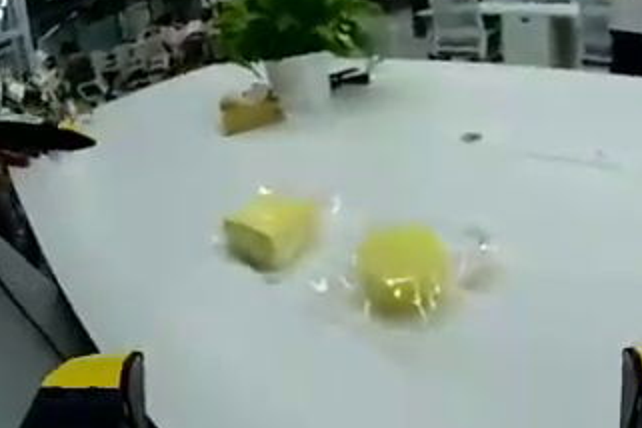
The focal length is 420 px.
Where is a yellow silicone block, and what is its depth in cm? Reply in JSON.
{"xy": [403, 259], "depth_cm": 34.9}
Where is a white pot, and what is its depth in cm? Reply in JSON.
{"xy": [301, 79], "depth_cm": 90.0}
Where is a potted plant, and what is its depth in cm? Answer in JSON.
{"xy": [305, 19], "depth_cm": 84.5}
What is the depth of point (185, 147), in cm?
82.3
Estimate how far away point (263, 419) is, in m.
0.252
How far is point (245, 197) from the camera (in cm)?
57.8
